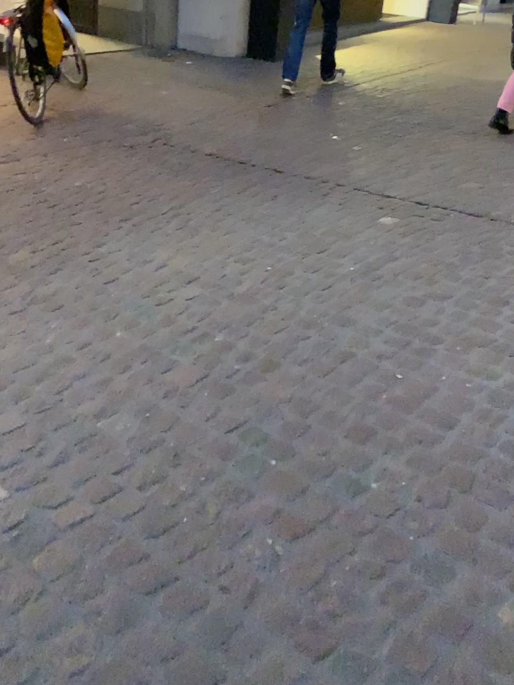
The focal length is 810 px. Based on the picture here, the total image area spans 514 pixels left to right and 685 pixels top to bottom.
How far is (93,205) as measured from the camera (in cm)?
402

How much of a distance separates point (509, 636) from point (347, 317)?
147 cm

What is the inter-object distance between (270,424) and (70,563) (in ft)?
2.37

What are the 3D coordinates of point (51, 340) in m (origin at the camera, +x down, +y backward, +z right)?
(-0.01, -2.73, -0.69)

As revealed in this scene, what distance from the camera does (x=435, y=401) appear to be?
2436 millimetres

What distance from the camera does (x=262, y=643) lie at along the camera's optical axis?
5.24 feet

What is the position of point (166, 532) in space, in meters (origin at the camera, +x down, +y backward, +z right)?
(0.43, -1.87, -0.21)

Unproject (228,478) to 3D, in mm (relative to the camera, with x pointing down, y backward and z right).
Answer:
(339, -2062, -72)

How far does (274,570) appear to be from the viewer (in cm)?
177

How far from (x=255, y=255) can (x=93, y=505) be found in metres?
1.74

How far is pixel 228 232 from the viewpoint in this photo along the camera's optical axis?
12.2 ft

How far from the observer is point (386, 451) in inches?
86.5

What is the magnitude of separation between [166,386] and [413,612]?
1.06 metres

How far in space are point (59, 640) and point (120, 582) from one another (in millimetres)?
184

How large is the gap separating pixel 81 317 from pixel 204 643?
5.12ft

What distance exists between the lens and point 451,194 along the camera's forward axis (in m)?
4.34

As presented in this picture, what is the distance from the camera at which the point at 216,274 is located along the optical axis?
3274mm

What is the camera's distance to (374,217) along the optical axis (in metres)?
3.96
